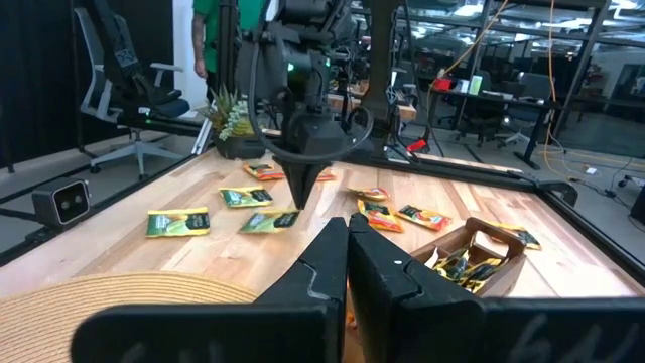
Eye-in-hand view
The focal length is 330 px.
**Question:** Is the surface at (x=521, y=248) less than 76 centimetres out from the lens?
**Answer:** yes

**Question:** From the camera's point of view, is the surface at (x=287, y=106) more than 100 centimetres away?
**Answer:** no

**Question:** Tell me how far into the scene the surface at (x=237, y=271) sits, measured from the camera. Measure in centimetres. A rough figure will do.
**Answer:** 36 centimetres

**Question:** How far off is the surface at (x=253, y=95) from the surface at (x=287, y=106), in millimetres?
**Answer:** 73 millimetres

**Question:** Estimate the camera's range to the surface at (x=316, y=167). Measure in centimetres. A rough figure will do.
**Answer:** 44 centimetres

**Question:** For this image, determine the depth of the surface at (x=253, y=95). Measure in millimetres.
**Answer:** 333 millimetres

